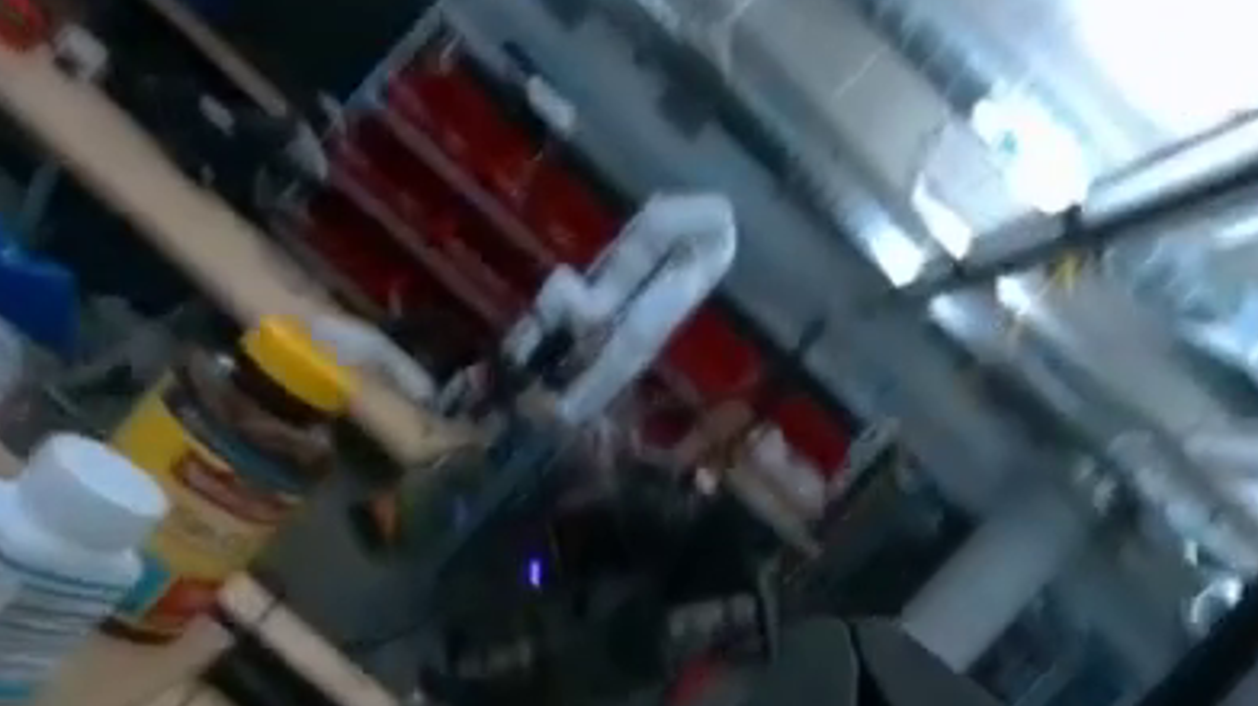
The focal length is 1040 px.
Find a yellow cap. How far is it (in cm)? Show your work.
Location: (280, 348)
Edges: (256, 324), (342, 410)
Size in pixels = sqrt((342 - 256)**2 + (410 - 324)**2) = 122 px
Physical size ~ 4.7 cm
Depth = focal length * physical size / size in pixels = 1040 * 4.7 / 122 = 40.1 cm
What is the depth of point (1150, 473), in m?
4.452
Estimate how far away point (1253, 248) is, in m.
3.797
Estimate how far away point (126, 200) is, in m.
2.124
